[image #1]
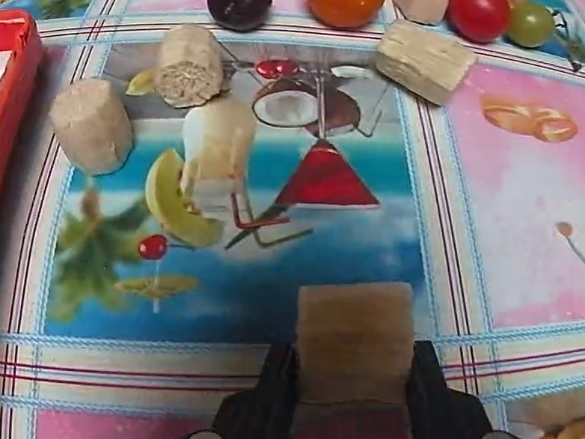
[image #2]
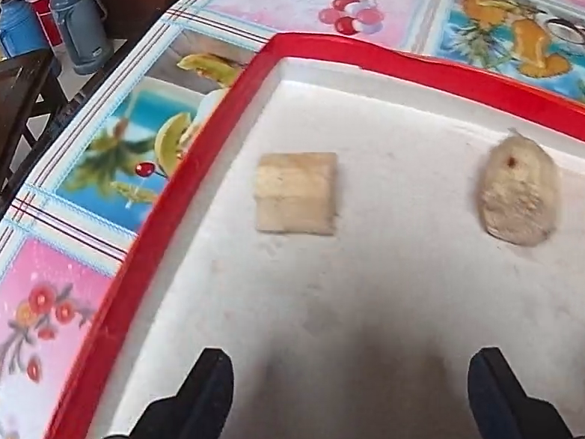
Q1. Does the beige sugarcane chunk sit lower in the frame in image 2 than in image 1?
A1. no

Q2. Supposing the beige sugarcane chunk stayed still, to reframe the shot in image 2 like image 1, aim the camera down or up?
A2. up

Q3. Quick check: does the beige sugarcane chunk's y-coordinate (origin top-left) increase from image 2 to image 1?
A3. yes

